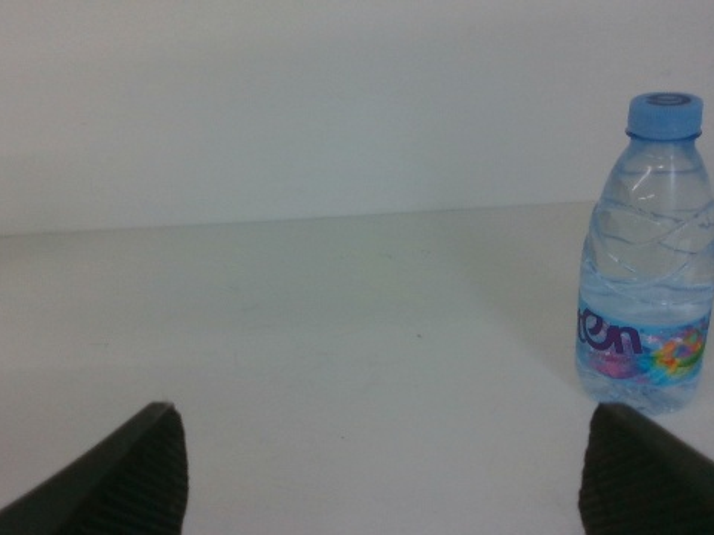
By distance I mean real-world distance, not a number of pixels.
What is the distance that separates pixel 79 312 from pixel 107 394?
0.417 feet

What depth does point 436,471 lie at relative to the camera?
33.3 cm

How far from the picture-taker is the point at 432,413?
37.4cm

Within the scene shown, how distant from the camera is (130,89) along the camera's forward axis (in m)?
0.601

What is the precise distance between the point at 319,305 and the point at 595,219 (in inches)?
8.78

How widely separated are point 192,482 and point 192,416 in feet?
0.179

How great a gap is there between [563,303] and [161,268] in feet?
1.096

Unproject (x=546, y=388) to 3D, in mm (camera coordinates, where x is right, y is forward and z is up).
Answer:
(108, 386, -69)

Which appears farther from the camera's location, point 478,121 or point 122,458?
point 478,121

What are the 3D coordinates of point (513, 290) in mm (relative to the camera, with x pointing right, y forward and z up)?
(114, 492, -17)

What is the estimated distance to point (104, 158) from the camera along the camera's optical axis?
0.634 meters

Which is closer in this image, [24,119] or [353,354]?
[353,354]

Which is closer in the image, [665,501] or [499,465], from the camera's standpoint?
[665,501]

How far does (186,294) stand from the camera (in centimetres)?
53.3

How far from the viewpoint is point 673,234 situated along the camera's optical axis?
314mm

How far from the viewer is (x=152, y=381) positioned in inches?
16.80

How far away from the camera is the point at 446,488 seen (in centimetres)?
32.2

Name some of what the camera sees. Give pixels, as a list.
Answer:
- water bottle (649, 254)
